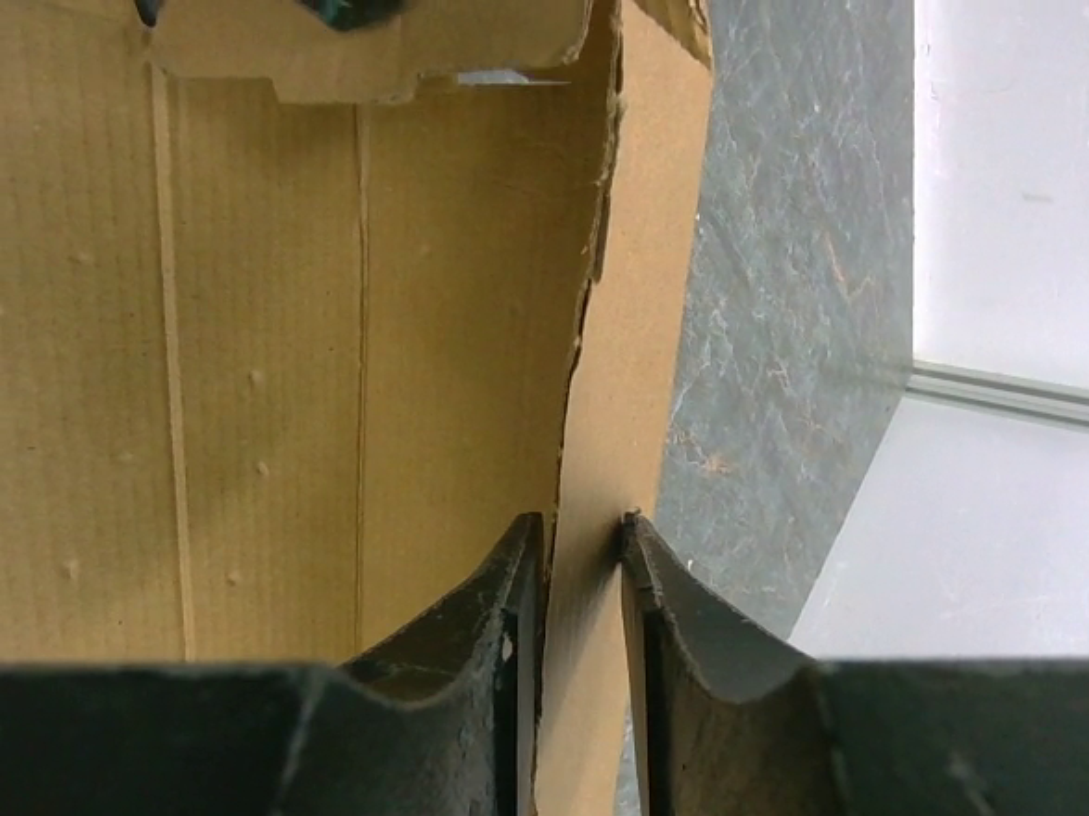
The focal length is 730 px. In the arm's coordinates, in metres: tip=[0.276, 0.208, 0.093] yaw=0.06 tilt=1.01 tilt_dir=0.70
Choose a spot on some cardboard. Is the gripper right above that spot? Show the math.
Cardboard: at (320, 334)
Spot straight below the gripper: (362, 459)
Error right in the picture: about -0.006 m
Error up in the picture: about 0.033 m
Picture right, in the arm's axes = (cos(yaw), sin(yaw)) = (cos(0.06), sin(0.06)) = (0.998, 0.060)
Picture up, in the arm's axes = (-sin(yaw), cos(yaw)) = (-0.060, 0.998)
Move = error right * picture right + error up * picture up = -0.006 * (0.998, 0.060) + 0.033 * (-0.060, 0.998) = (-0.008, 0.033) m
Target = tip + move = (0.276, 0.208) + (-0.008, 0.033) = (0.268, 0.241) m
Distance to move = sqrt((-0.008)^2 + 0.033^2) = 0.034 m
Lined up (within 0.02 m)? 0.034 >= 0.02, so no
